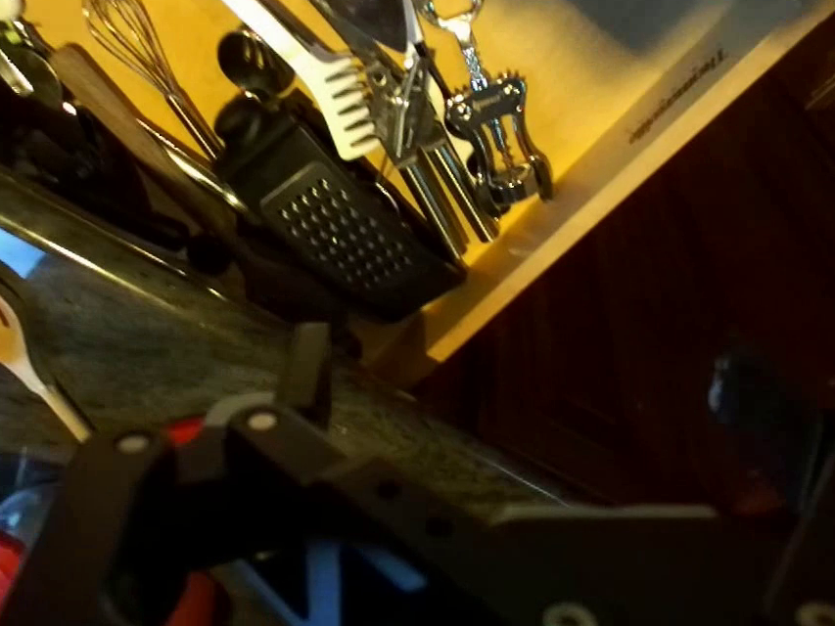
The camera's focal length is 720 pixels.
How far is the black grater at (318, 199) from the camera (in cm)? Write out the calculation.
Actual size ≈ 23.1 cm
Edge pixels: (226, 107), (424, 305)
Size in pixels = sqrt((424 - 226)^2 + (305 - 107)^2) = 280 px
Distance = focal length * actual size / size in pixels = 720 * 23.1 / 280 = 59.4 cm
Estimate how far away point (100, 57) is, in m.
0.55
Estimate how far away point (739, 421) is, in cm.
14.9
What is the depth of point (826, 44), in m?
0.91
